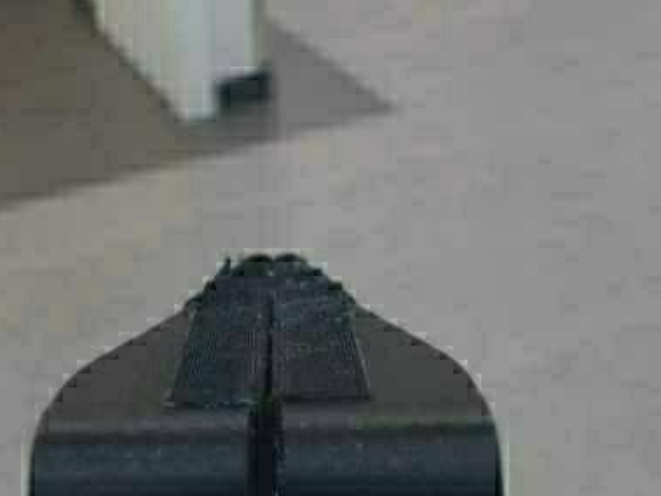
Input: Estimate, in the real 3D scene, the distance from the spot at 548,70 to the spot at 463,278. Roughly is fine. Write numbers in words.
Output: one hundred ten centimetres
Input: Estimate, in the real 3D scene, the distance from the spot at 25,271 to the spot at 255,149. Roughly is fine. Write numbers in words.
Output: sixty-eight centimetres
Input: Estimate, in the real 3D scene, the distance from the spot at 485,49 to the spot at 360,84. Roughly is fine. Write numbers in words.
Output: forty-three centimetres
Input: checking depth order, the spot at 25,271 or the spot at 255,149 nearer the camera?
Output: the spot at 25,271
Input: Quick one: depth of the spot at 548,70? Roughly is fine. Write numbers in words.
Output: three hundred six centimetres
